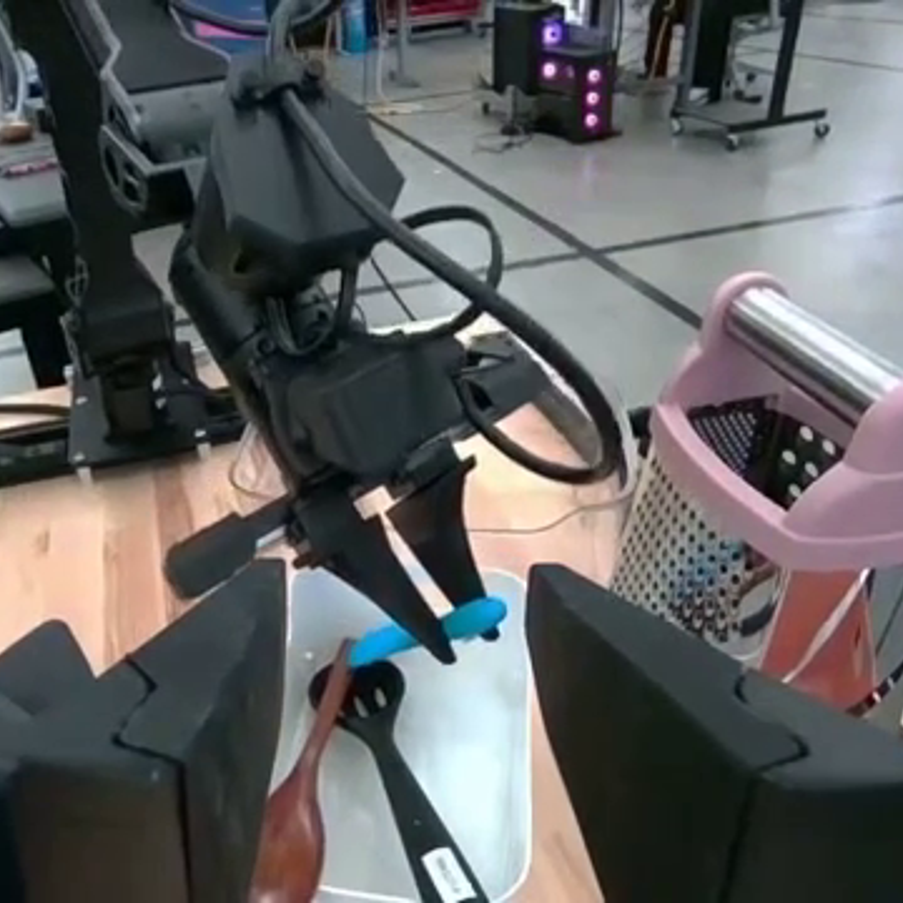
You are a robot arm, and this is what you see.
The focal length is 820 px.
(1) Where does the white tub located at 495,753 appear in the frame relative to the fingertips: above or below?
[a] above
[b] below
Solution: [b] below
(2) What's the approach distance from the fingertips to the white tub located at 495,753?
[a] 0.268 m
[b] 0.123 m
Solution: [a] 0.268 m
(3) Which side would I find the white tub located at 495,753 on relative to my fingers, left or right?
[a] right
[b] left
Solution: [a] right
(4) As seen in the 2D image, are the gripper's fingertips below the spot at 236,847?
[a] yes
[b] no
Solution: [b] no
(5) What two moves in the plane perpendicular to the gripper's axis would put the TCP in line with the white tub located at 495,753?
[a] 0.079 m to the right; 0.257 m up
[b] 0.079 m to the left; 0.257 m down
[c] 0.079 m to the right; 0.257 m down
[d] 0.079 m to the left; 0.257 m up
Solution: [c] 0.079 m to the right; 0.257 m down
